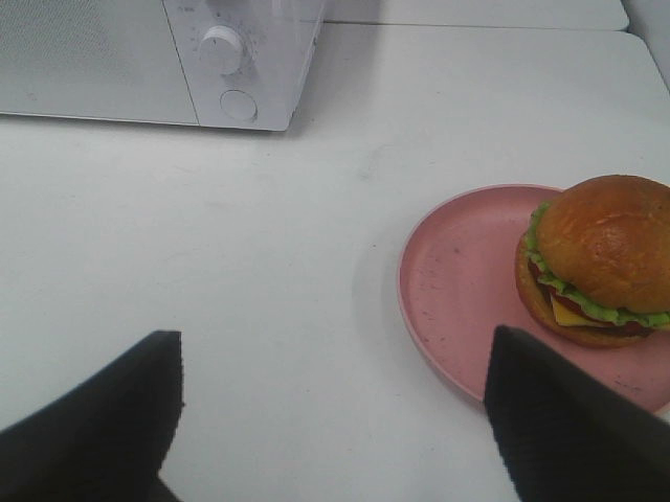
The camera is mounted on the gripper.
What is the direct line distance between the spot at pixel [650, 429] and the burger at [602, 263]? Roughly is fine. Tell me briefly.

Somewhere around 10 inches.

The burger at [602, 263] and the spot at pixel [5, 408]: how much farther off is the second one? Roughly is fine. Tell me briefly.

Approximately 2 inches.

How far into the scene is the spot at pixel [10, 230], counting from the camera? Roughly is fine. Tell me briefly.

Around 19 inches.

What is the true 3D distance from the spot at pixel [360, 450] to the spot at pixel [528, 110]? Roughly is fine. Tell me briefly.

About 15 inches, straight-line.

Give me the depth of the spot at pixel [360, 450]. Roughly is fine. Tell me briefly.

Roughly 13 inches from the viewpoint.

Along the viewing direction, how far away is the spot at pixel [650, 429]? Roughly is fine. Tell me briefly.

It's 3 inches away.

